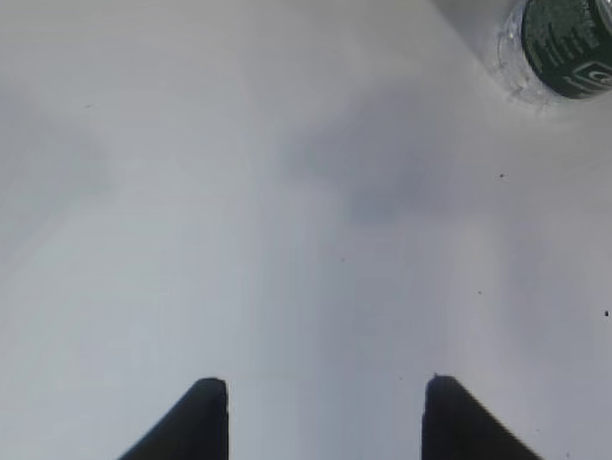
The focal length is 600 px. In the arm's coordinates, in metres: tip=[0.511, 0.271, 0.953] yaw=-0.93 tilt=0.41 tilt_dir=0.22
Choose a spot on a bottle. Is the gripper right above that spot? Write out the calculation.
Bottle: at (574, 42)
Going straight down, the gripper lands at: (259, 327)
Offset right in the image ~ 0.122 m
Offset up in the image ~ 0.124 m
Image right, in the arm's axes = (cos(yaw), sin(yaw)) = (cos(-0.93), sin(-0.93)) = (0.598, -0.802)
Image up, in the arm's axes = (-sin(yaw), cos(yaw)) = (0.802, 0.598)
Move = offset right * image right + offset up * image up = 0.122 * (0.598, -0.802) + 0.124 * (0.802, 0.598) = (0.172, -0.024) m
Goal = tip + move = (0.511, 0.271) + (0.172, -0.024) = (0.683, 0.247) m
Length of the move = sqrt(0.172**2 + (-0.024)**2) = 0.174 m
Lined up (within 0.02 m)? 0.174 >= 0.02, so no
